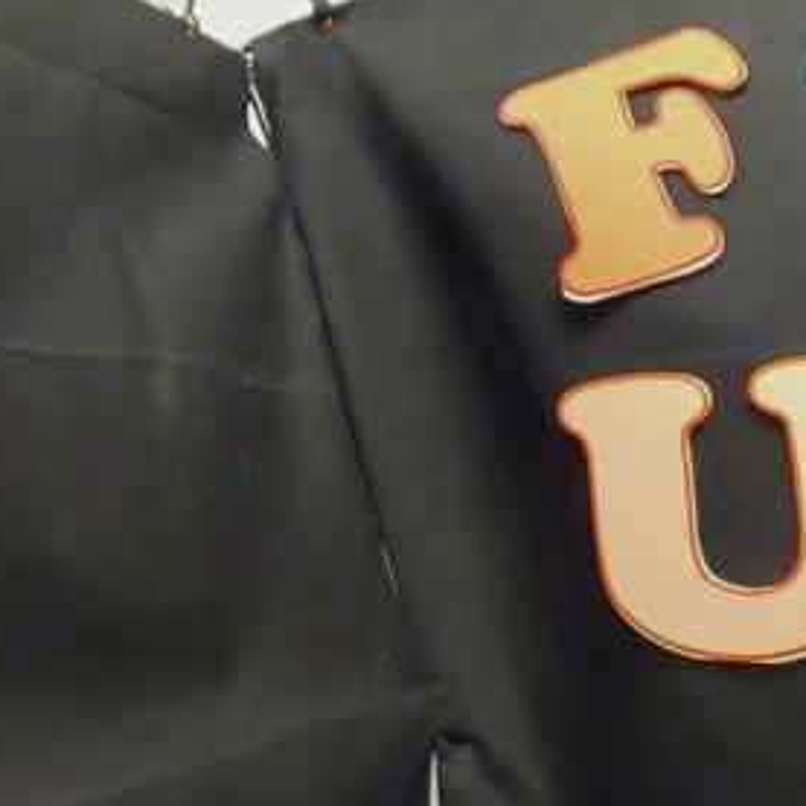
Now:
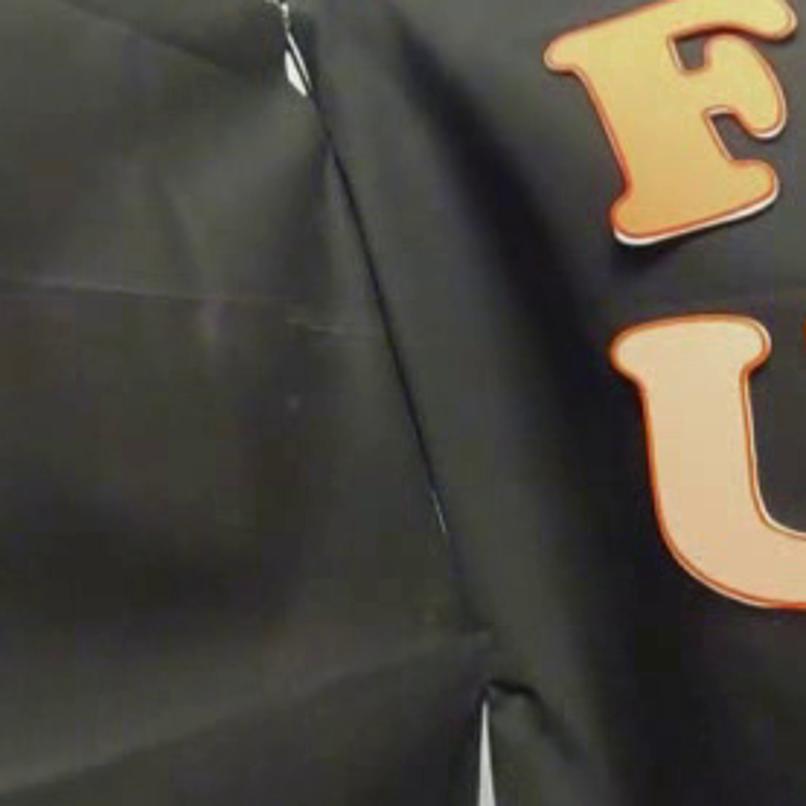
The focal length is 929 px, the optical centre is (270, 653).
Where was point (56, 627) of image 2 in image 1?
[11, 682]
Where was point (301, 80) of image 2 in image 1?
[262, 132]
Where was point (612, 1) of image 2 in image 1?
[568, 53]
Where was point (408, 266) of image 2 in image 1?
[362, 321]
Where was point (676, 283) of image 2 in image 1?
[621, 340]
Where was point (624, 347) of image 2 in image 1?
[569, 405]
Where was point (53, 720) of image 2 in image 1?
[8, 771]
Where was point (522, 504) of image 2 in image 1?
[469, 557]
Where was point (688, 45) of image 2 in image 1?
[639, 98]
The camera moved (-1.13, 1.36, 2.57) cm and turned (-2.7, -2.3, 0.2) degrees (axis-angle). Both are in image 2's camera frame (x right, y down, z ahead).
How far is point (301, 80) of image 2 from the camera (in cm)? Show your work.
Same point in image 1: (262, 132)
Lens distortion: too large to triangulate
Depth ≈ 103.6 cm
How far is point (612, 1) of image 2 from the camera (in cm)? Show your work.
Same point in image 1: (568, 53)
Lens distortion: too large to triangulate
Depth ≈ 73.3 cm
